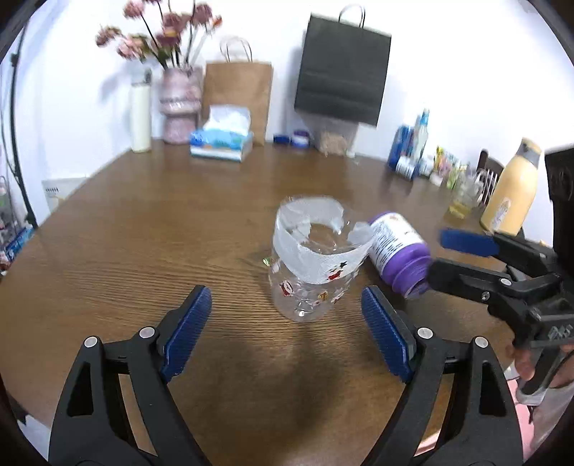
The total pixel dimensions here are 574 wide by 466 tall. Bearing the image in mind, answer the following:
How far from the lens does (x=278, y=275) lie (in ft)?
0.534

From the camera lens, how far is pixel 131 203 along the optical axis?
285 millimetres

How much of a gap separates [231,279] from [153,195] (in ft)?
0.722

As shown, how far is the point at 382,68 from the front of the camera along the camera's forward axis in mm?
469

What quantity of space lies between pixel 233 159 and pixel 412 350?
0.491m

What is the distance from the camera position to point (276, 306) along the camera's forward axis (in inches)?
7.43

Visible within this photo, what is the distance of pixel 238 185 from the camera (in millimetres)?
381

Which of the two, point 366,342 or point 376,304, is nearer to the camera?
point 376,304

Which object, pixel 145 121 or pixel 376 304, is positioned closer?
pixel 376 304

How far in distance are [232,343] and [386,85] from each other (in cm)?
85.8

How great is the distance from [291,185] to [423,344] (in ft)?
1.245

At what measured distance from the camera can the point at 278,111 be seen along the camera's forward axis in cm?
65.6

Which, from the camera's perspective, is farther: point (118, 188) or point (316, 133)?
point (316, 133)

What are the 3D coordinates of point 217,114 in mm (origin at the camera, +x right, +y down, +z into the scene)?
(-169, -283, 485)

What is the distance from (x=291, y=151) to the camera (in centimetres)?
61.8

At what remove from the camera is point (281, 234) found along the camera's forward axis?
146mm

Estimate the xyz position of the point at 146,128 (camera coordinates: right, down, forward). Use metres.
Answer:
(-0.373, -0.267, 0.467)

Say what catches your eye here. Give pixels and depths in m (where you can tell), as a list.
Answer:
- purple-capped bottle (398, 247): 0.209 m
- yellow flask (513, 194)
- tissue box (222, 140): 0.455 m
- brown wooden table (144, 237): 0.233 m
- clear plastic cup (312, 258)
